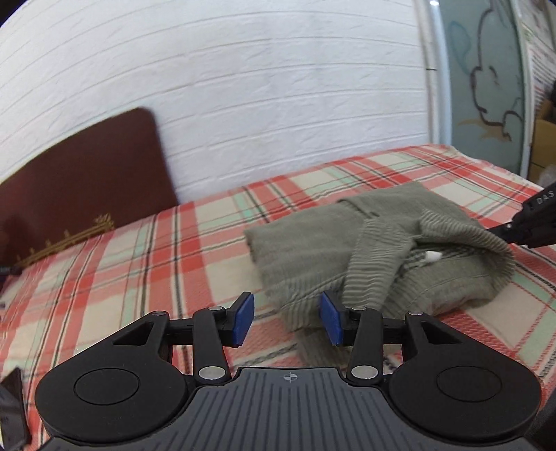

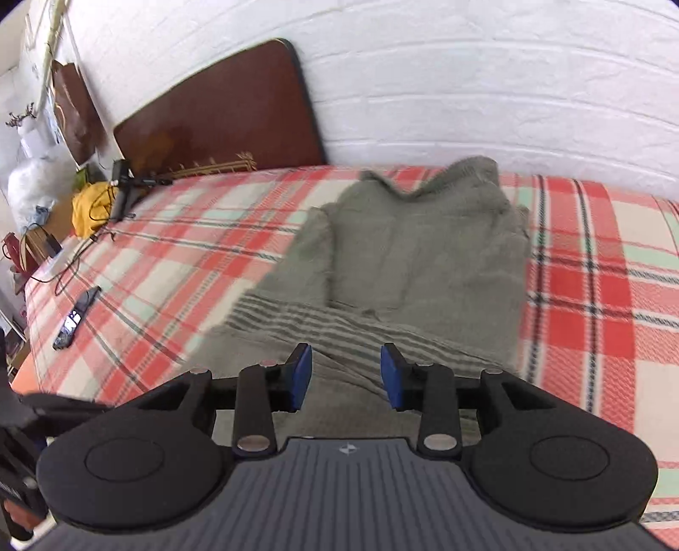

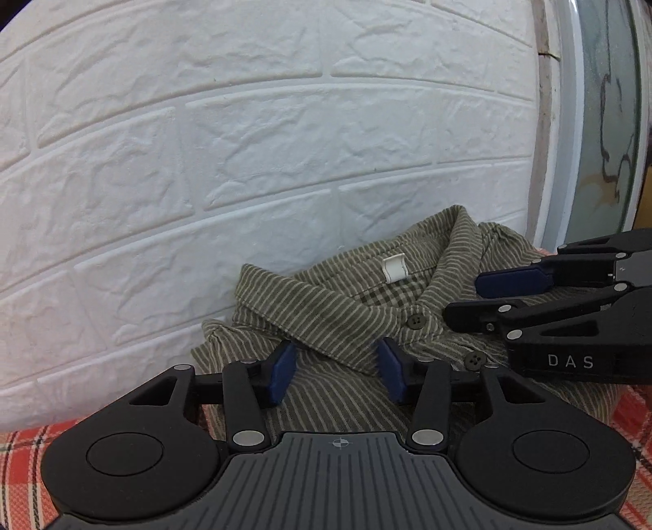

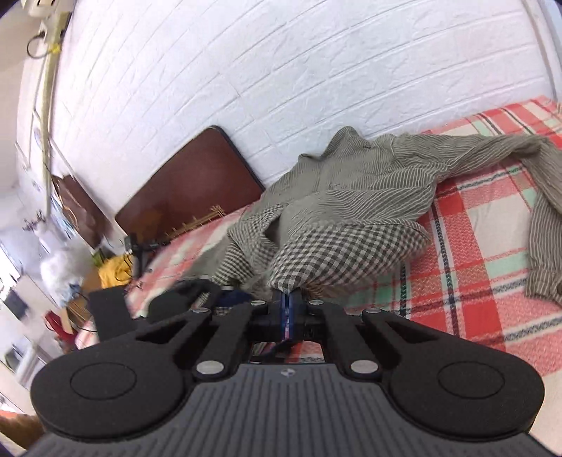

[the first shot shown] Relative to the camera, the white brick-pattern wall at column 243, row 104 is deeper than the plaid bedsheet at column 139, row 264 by 168 mm.
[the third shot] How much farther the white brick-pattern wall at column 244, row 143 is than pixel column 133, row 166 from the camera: 29 mm.
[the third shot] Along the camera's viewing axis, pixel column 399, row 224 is 250 mm out.
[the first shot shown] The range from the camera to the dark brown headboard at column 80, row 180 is 445 mm.
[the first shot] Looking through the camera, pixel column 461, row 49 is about 604 mm away.
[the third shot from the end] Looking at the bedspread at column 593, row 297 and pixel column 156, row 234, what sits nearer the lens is the bedspread at column 593, row 297.
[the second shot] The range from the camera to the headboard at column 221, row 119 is 570 mm.
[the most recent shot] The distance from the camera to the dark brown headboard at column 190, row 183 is 782 mm.
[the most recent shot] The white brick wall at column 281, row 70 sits 499 mm from the camera.
